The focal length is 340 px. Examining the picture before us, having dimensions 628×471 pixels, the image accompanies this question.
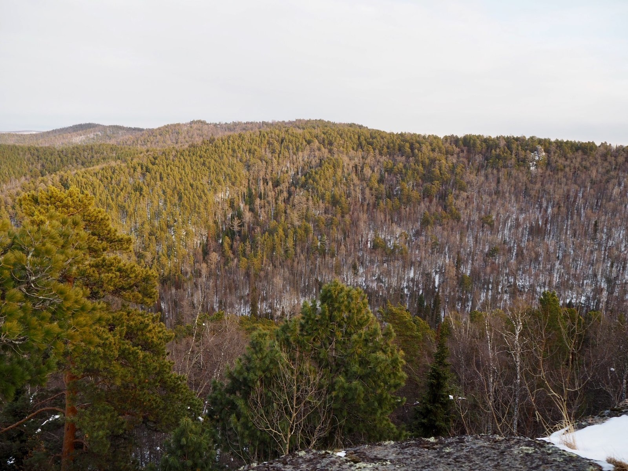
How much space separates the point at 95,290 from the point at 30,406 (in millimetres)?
4341

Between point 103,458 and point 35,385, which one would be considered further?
point 103,458

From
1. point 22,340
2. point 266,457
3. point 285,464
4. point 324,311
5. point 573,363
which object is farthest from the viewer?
point 573,363

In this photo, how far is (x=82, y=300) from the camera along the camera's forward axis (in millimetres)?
5516

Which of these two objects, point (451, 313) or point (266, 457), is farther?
point (451, 313)

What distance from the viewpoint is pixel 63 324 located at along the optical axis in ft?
17.3

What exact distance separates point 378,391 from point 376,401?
13.8 inches

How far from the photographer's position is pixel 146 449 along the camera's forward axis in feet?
60.3

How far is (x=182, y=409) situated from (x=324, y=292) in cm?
519

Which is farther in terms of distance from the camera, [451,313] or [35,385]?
[451,313]

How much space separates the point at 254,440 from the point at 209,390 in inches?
543

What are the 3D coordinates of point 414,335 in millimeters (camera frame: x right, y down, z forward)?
(6949, 6949, 23719)

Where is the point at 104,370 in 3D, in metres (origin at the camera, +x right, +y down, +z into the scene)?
(-5.31, 3.41, 8.66)

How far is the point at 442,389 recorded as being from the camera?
1329 cm

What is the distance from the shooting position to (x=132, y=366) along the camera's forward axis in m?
9.04

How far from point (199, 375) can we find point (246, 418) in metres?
15.3

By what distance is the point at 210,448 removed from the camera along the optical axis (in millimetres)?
7770

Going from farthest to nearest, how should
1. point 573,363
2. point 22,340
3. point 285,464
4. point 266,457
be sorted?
point 573,363
point 266,457
point 285,464
point 22,340

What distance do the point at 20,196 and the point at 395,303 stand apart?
71.8 meters

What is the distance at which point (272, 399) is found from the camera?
8219 millimetres

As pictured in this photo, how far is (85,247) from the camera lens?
6.88m

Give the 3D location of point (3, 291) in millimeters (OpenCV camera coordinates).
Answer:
(-4316, 778, 4762)

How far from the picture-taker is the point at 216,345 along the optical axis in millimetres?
23062
